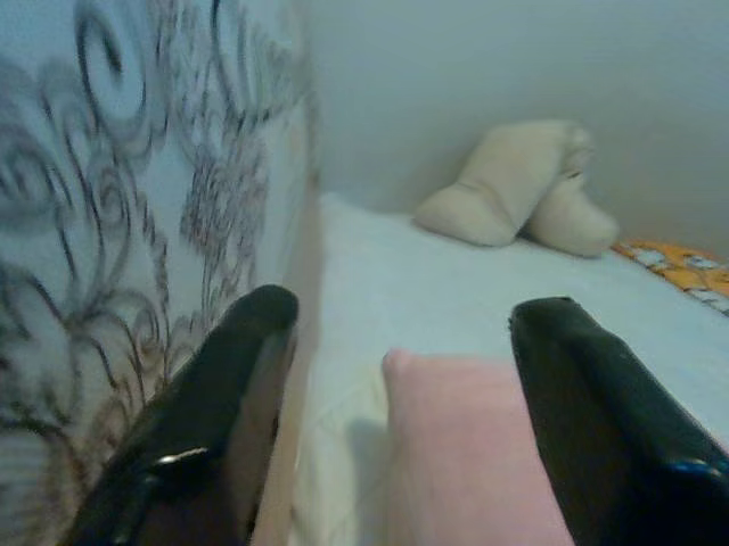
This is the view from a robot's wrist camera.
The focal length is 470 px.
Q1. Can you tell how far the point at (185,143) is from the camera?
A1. 0.147 m

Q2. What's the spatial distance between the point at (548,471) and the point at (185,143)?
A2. 0.135 m

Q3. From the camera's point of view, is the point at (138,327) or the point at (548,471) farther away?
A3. the point at (138,327)

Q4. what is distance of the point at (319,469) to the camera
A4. 0.378 m

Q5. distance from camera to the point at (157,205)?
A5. 0.124 m

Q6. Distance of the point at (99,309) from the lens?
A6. 0.093 m

